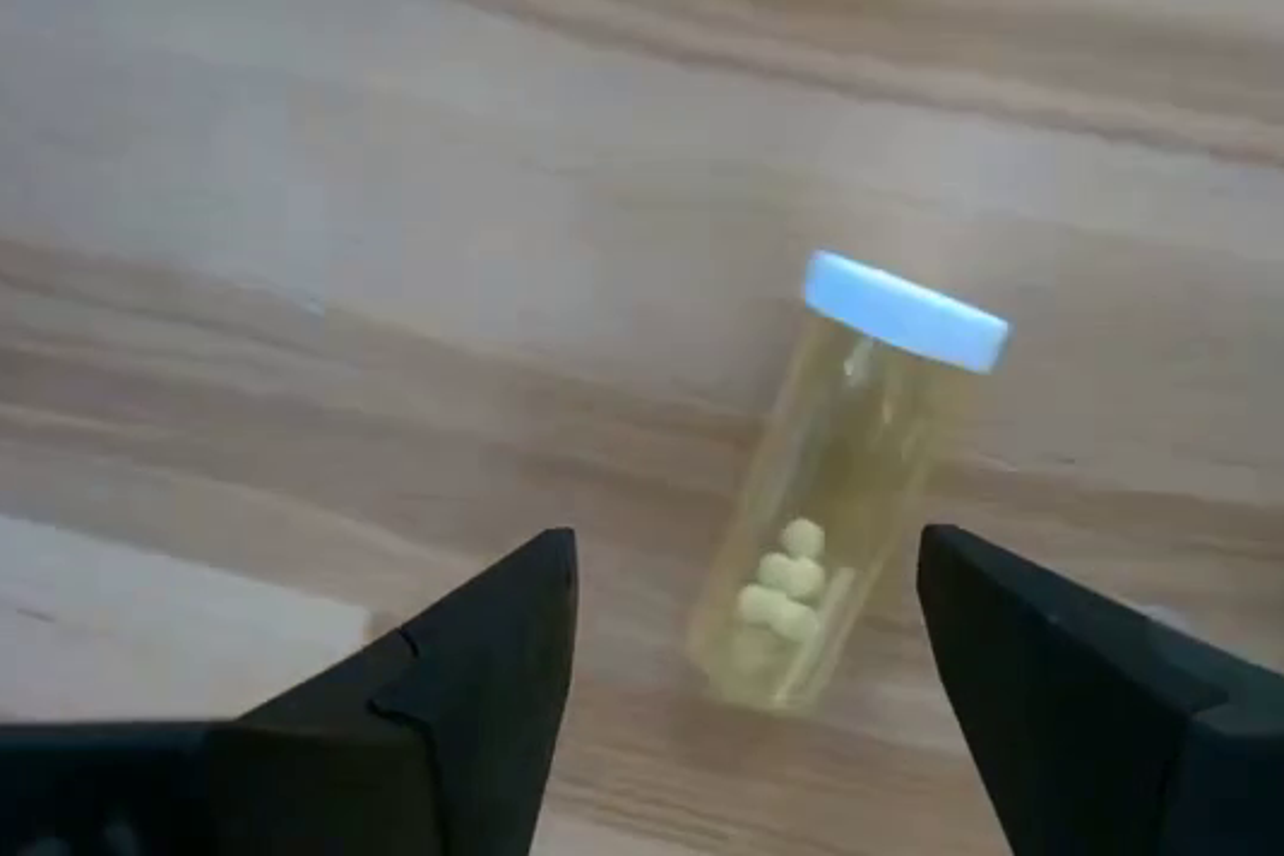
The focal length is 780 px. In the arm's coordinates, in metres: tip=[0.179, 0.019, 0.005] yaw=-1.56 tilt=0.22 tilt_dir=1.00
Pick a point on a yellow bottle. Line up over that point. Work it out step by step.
Yellow bottle: pixel (845, 486)
Going straight down, the gripper lands at: (771, 511)
Error right in the image: about 0.012 m
Error up in the image: about 0.005 m
Image right, in the arm's axes = (cos(yaw), sin(yaw)) = (cos(-1.56), sin(-1.56)) = (0.011, -1.000)
Image up, in the arm's axes = (-sin(yaw), cos(yaw)) = (1.000, 0.011)
Move = error right * image right + error up * image up = 0.012 * (0.011, -1.000) + 0.005 * (1.000, 0.011) = (0.005, -0.012) m
Goal = tip + move = (0.179, 0.019) + (0.005, -0.012) = (0.184, 0.007) m
Length of the move = sqrt(0.005^2 + (-0.012)^2) = 0.013 m
Already lined up (within 0.02 m)? 0.013 < 0.02, so yes
